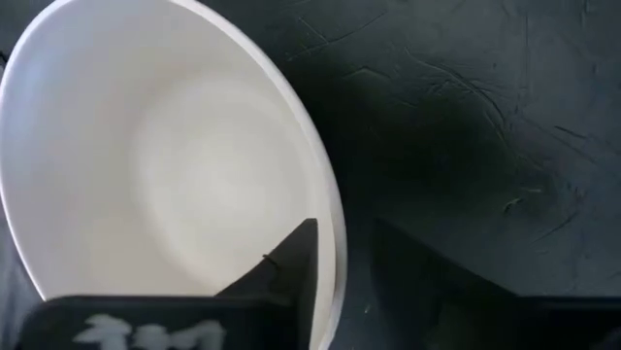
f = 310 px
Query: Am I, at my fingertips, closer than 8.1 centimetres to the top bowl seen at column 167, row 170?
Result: no
